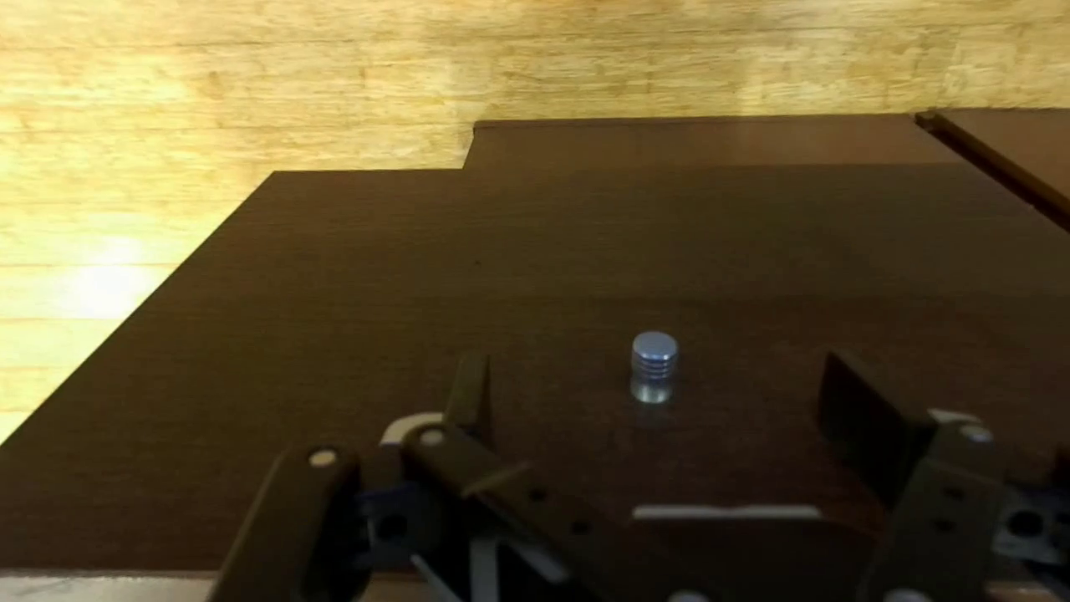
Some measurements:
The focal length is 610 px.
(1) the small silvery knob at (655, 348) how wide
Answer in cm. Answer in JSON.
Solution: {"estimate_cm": 1.2}
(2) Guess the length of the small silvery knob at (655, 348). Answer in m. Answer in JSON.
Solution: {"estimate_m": 0.020}
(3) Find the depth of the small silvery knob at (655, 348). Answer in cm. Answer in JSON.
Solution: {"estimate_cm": 16.6}
